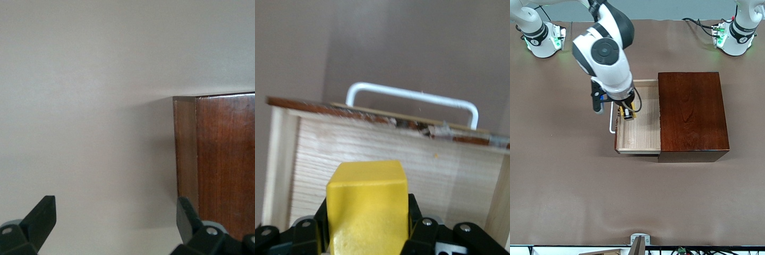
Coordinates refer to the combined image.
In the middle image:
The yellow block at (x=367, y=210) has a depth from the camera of 12.3 cm.
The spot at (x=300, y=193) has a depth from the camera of 30.6 cm.
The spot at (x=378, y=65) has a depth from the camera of 37.8 cm.
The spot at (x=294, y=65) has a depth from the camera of 37.8 cm.
